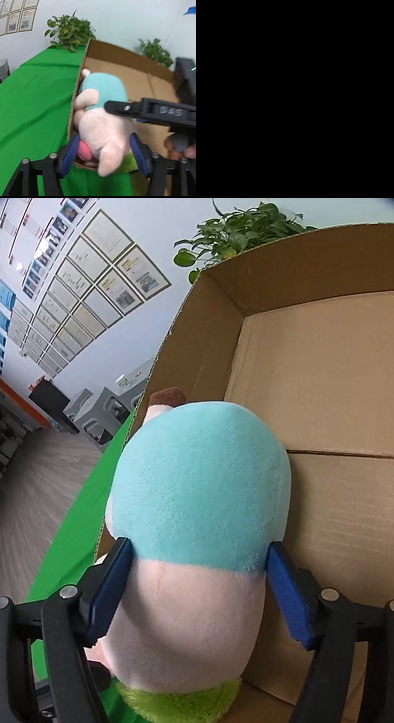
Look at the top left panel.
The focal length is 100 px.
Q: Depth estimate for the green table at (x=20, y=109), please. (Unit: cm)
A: 21.1 centimetres
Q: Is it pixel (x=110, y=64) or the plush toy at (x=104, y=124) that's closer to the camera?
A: The plush toy at (x=104, y=124)
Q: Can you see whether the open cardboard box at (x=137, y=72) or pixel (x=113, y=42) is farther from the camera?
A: Pixel (x=113, y=42)
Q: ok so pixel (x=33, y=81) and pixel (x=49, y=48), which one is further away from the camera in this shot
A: Pixel (x=49, y=48)
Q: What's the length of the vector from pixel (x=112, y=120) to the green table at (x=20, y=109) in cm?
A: 23.3 centimetres
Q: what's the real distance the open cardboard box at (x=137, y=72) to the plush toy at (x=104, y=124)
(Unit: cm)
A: 33.9 centimetres
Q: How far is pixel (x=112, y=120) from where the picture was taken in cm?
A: 13.7 centimetres
